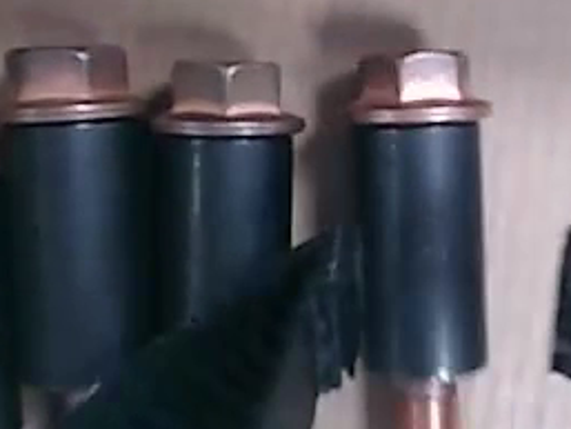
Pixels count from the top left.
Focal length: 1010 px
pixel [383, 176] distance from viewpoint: 5.3 inches
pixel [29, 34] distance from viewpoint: 5.7 inches
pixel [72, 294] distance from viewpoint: 5.2 inches
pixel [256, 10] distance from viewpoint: 5.7 inches
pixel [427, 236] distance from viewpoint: 5.3 inches
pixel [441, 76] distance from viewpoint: 5.2 inches
